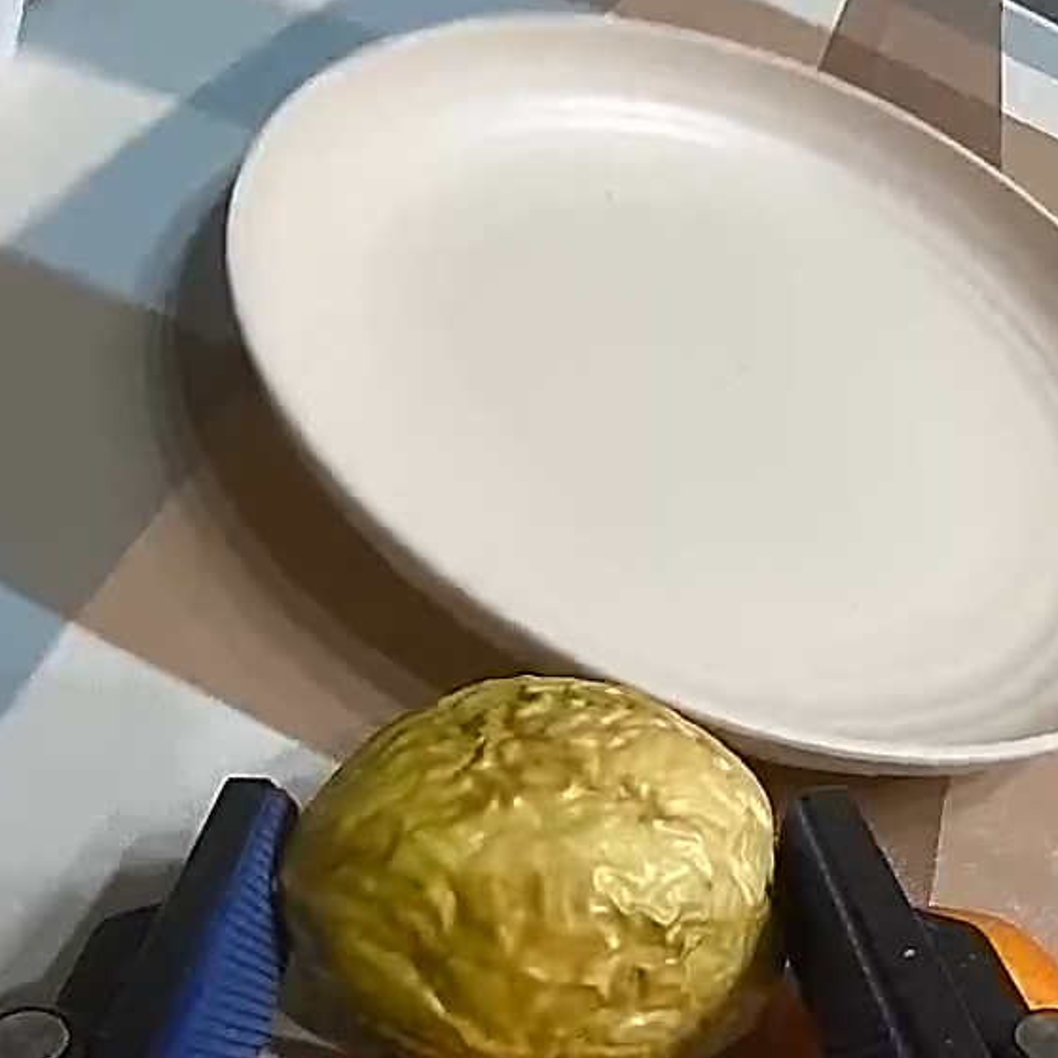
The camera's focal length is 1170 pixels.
Question: What depth direction, closer to the camera or farther from it, takes the yellow fruit at pixel (x=531, y=878) to the plate at pixel (x=656, y=340)?
a) closer
b) farther
Answer: b

Question: Does the yellow fruit at pixel (x=531, y=878) have a width above 0.02 metres?
a) No
b) Yes
Answer: b

Question: To get the yellow fruit at pixel (x=531, y=878) onto the plate at pixel (x=656, y=340), is the required image direction down or up?
a) up
b) down
Answer: a

